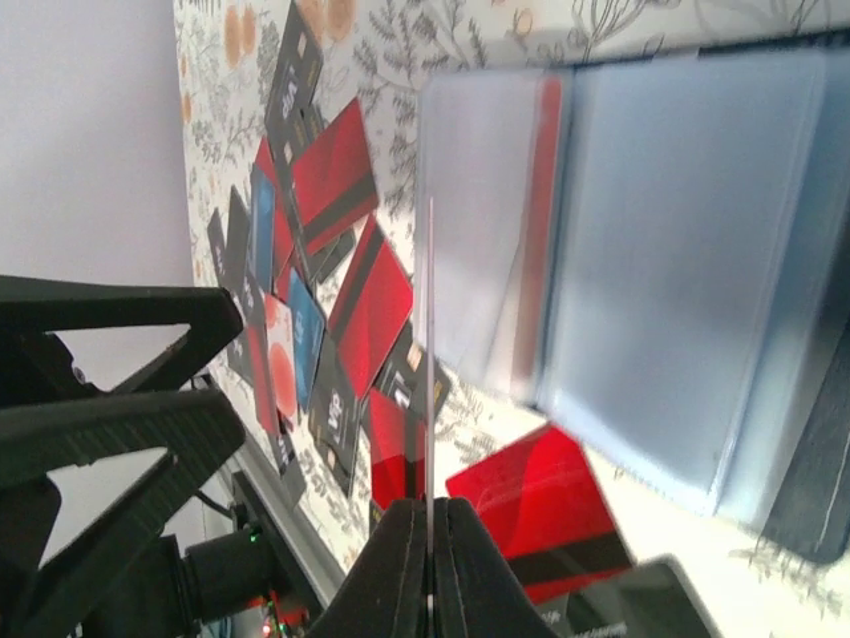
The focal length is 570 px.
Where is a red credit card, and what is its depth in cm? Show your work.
Pixel: (530, 491)
Edges: (503, 450), (579, 588)
Span in pixels = √((579 − 503)² + (588 − 450)²) = 158 px
Physical span ≈ 5.1 cm
Distance = focal length × physical span ÷ span in pixels = 570 × 5.1 ÷ 158 = 18.4 cm
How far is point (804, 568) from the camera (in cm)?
12.2
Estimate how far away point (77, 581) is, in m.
0.125
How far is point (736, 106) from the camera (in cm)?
11.1
